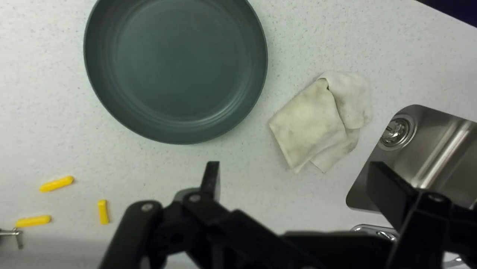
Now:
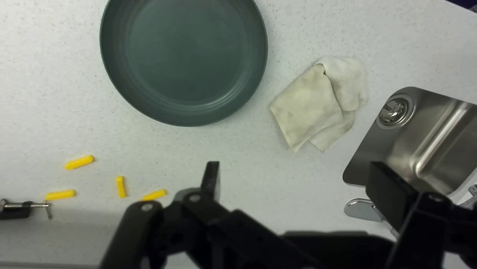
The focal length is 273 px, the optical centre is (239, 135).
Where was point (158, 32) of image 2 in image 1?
[150, 41]
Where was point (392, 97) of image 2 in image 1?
[395, 116]
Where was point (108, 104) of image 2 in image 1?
[92, 119]
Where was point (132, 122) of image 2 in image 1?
[117, 140]
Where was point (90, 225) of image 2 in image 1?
[67, 256]
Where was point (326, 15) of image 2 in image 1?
[329, 28]
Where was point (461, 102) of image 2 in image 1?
[463, 122]
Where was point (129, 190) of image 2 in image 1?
[112, 216]
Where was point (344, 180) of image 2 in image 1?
[347, 204]
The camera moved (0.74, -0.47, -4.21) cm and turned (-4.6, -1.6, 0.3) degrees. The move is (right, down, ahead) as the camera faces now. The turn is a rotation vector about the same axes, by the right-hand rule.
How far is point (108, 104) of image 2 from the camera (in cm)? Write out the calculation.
Match in image 1: (92, 119)
Lens distortion: small
Without the rotation = (92, 119) rotated by (4.6, 1.6, -0.3) degrees = (100, 98)
Disparity in x = 100 - 108 = -8 px, too small to triangulate
Estimated depth ≈ 48.9 cm
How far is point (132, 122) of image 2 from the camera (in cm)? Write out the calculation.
Match in image 1: (117, 140)
Lens distortion: small
Without the rotation = (117, 140) rotated by (4.6, 1.6, -0.3) degrees = (126, 119)
Disparity in x = 126 - 132 = -6 px, too small to triangulate
Estimated depth ≈ 51.4 cm
